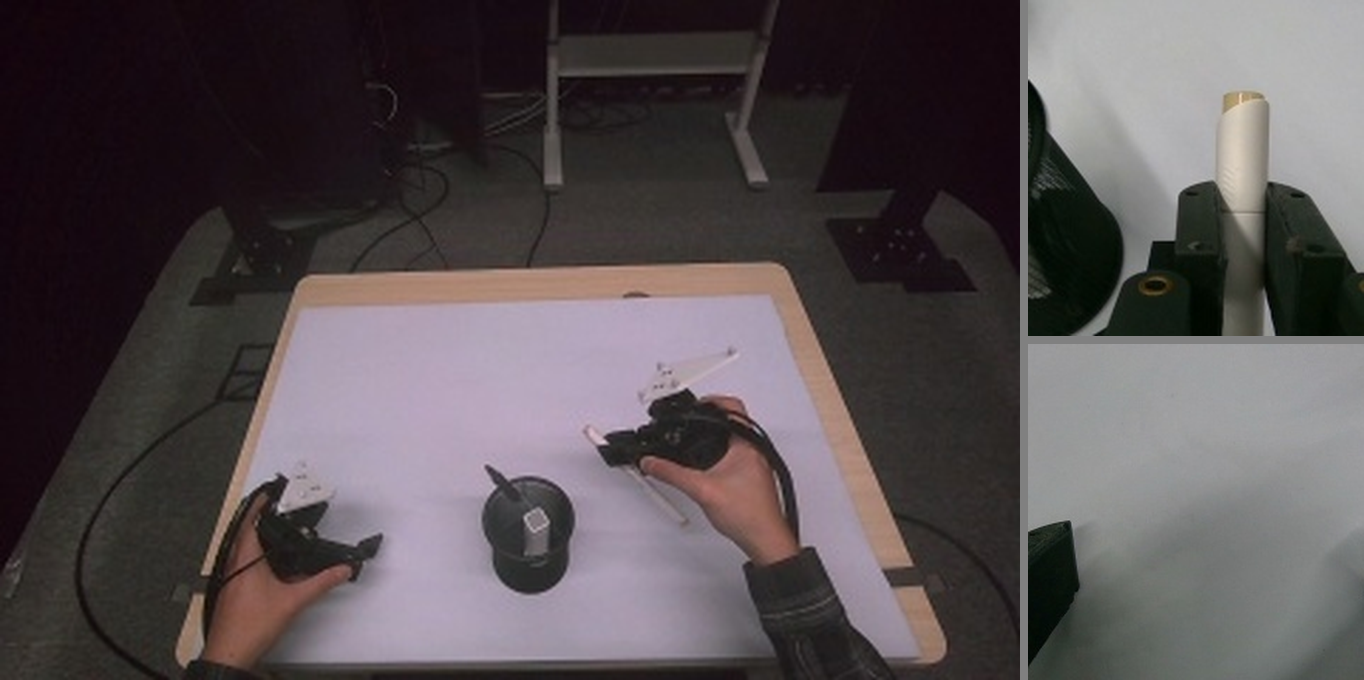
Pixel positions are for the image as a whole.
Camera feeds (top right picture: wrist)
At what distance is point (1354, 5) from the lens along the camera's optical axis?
287 millimetres

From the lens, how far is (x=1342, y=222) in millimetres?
208

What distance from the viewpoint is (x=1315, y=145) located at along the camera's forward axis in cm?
23.4

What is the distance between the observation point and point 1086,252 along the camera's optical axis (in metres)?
0.188

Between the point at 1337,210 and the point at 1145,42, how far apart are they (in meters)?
0.171

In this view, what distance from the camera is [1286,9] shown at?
0.294 meters

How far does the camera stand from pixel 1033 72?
11.66 inches

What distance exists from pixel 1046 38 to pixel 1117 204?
15.4 cm

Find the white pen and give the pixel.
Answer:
[1244, 135]

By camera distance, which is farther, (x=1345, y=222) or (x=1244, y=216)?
(x=1345, y=222)

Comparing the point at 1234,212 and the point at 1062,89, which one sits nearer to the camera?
the point at 1234,212

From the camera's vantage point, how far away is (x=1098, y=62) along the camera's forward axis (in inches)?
11.50

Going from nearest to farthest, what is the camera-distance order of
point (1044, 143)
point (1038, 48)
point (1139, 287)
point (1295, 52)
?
point (1139, 287), point (1044, 143), point (1295, 52), point (1038, 48)

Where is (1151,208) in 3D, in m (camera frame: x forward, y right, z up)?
(0.227, -0.023, -0.022)

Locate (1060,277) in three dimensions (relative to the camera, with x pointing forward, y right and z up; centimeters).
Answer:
(17.9, -5.7, -4.6)

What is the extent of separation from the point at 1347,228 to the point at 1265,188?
11.9cm

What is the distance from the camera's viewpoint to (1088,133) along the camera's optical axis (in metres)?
0.260

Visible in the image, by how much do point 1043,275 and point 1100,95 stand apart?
137mm
